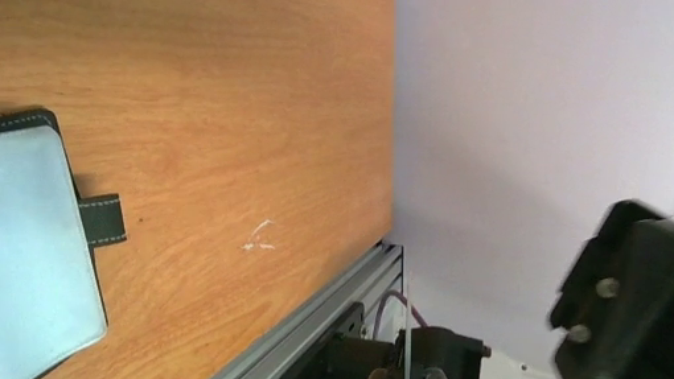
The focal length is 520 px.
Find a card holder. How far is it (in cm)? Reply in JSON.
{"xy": [44, 308], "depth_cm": 20.0}
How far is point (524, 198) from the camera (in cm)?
73.9
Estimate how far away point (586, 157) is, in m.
0.708
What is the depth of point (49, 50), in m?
0.207
